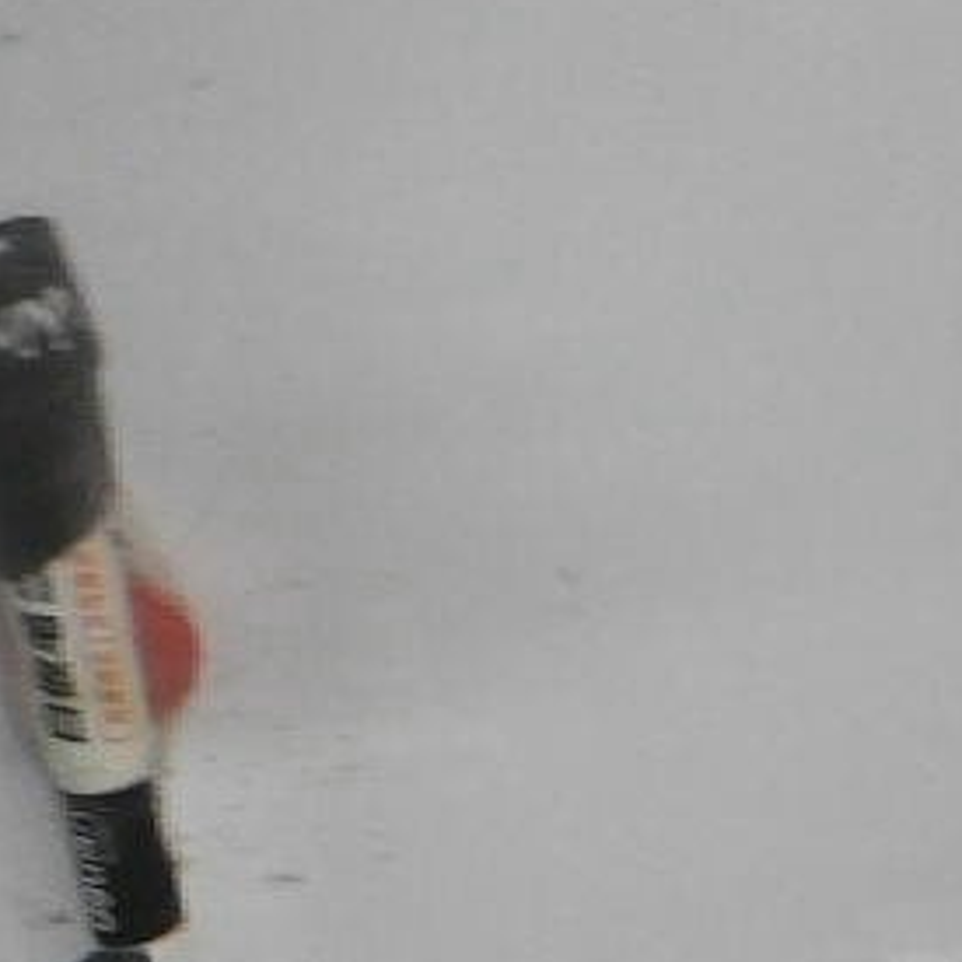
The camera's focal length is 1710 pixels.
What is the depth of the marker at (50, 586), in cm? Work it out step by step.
Real size: about 1.7 cm
Edges: (5, 597), (128, 569)
Apparent size = sqrt((128 - 5)^2 + (597 - 569)^2) = 126 px
Distance from the camera = focal length * real size / apparent size = 1710 * 1.7 / 126 = 23.1 cm
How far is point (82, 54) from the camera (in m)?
0.236
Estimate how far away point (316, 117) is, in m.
0.243
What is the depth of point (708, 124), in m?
0.249
